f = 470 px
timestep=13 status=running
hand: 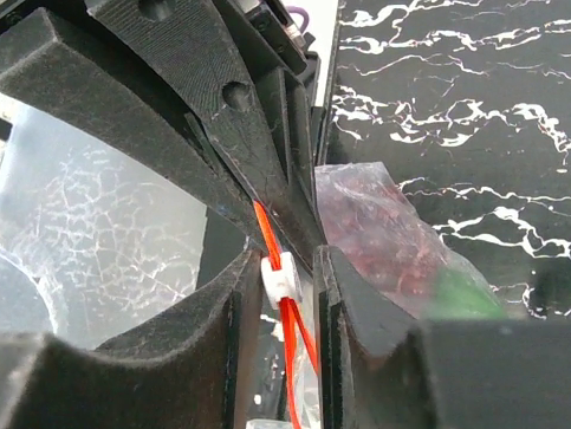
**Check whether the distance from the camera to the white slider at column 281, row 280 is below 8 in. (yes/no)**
Yes

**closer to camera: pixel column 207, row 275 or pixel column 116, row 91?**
pixel column 116, row 91

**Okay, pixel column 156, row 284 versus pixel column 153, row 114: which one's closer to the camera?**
pixel column 153, row 114

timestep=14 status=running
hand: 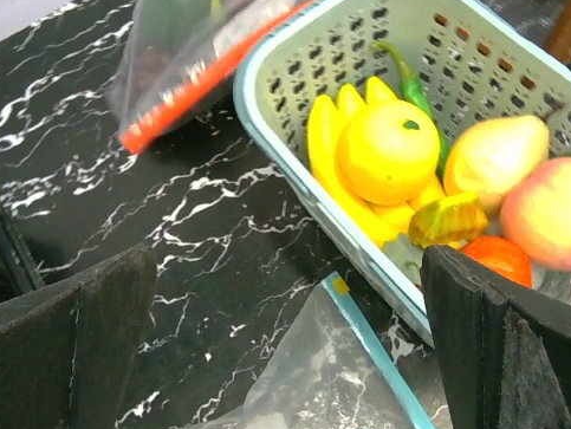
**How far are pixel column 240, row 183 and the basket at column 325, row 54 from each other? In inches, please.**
6.8

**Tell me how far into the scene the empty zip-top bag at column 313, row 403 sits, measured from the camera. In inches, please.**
15.9

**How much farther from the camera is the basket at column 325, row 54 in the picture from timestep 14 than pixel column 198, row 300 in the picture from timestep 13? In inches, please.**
11.0

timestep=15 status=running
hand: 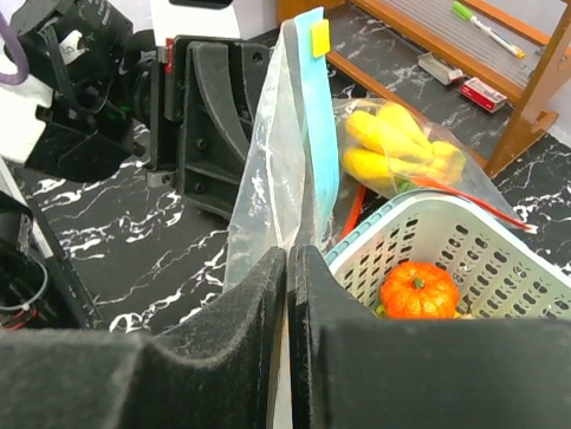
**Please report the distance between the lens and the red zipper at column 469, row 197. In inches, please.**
18.0

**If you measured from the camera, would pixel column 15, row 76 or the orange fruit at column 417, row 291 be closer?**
pixel column 15, row 76

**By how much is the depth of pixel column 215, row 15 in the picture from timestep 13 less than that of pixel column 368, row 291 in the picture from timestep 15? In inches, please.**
15.4

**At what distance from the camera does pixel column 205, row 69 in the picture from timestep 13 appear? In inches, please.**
4.7

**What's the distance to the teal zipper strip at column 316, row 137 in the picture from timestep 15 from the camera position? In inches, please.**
6.7

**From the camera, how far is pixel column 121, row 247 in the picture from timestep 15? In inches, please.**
24.1

